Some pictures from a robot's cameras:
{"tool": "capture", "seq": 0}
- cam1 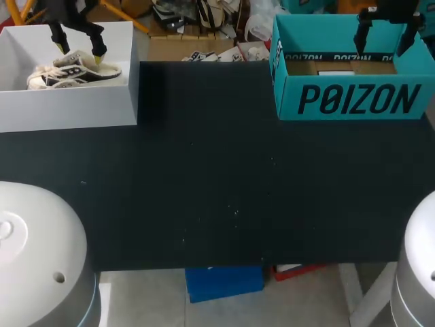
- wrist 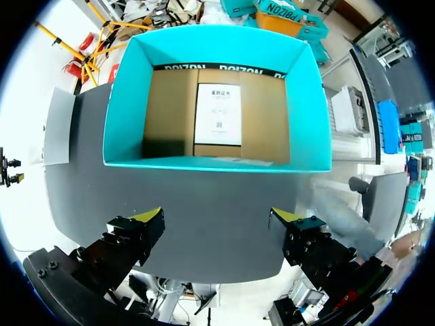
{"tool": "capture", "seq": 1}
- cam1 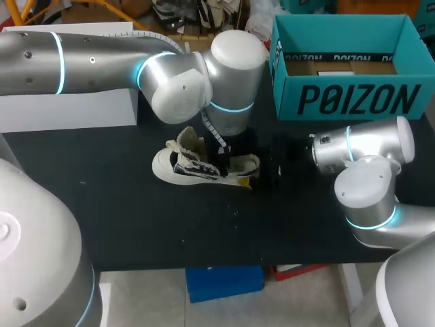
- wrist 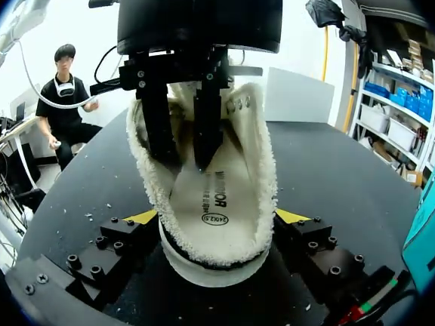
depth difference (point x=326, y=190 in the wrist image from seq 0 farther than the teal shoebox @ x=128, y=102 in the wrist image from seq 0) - 0.739 m
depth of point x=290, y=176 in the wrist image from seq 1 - 0.188 m
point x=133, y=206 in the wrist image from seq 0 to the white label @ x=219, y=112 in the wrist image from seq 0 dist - 0.350 m
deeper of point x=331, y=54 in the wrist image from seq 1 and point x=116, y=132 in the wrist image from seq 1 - point x=331, y=54 in the wrist image from seq 1
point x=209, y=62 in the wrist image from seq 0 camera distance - 0.305 m
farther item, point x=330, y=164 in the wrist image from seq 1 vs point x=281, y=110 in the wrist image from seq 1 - point x=281, y=110 in the wrist image from seq 1
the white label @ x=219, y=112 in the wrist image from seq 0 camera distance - 0.342 m
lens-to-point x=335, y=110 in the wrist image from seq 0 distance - 0.945 m
